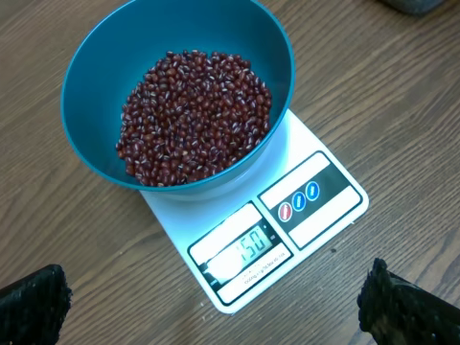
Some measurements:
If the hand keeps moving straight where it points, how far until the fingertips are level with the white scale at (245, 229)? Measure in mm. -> ~138 millimetres
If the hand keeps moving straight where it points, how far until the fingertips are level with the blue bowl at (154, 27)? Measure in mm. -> ~219 millimetres
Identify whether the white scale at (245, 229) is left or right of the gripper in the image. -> right
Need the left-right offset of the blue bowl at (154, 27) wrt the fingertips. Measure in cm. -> left 5.5 centimetres
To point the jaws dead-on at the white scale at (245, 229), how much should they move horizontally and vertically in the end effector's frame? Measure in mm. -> right 21 millimetres; down 81 millimetres
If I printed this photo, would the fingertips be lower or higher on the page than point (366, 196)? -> lower
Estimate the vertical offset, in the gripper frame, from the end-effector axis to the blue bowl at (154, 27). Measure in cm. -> up 6.8 centimetres
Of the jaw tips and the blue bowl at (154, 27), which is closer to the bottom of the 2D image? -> the jaw tips
